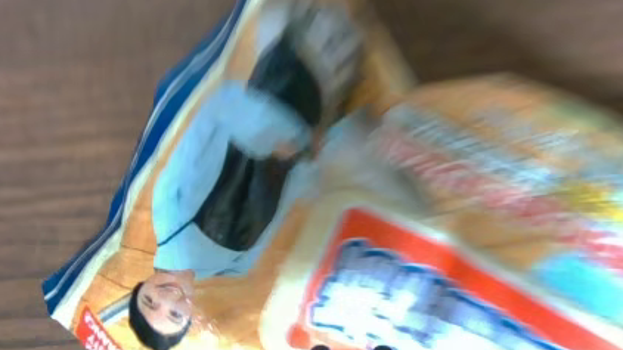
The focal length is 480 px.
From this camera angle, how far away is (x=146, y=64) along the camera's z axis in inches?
5.87

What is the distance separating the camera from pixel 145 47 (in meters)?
0.149

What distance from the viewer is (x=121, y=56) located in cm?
15.0

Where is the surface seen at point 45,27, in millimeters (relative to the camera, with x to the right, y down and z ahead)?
(-80, -44, 152)

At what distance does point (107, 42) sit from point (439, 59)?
9.9 centimetres

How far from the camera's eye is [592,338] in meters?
0.106

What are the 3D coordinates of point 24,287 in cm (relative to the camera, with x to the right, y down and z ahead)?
(-9.0, 3.6, 15.5)

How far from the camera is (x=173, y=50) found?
0.486 ft

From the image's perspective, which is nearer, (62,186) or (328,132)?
(328,132)

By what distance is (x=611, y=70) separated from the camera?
13.4cm

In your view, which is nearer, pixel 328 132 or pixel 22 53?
pixel 328 132

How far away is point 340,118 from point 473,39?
0.046 metres

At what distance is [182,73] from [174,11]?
0.020m

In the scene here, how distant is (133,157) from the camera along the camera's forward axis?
0.144 m

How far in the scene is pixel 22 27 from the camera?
0.502ft

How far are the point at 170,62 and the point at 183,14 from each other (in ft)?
0.049

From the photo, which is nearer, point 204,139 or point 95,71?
point 204,139

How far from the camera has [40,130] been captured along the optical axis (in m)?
0.153

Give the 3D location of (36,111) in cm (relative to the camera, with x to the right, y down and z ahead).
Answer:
(-8.4, -1.9, 15.3)

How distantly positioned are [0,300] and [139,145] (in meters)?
0.070

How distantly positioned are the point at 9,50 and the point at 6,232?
0.056m
